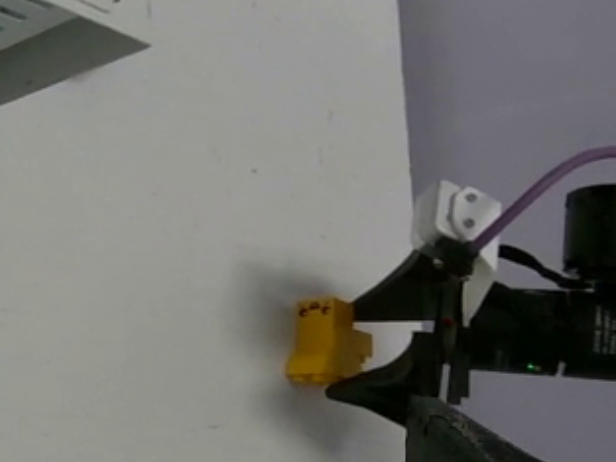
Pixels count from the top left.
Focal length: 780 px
Distance of the spot at pixel (351,179) from camera < 2 m? Return JSON. -> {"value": true}
The spot at pixel (10,297): less than 0.8 m from camera? Return JSON. -> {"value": true}
what depth is the spot at pixel (170,134) at
Give it in m. Return JSON. -> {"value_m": 0.486}
Identify whichever of the spot at pixel (392,111) and the spot at pixel (304,368) lies farther from the camera. Return JSON. -> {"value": "spot at pixel (392,111)"}
quick q: the spot at pixel (319,215) under 0.4 m from the cam? Return JSON. -> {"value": false}
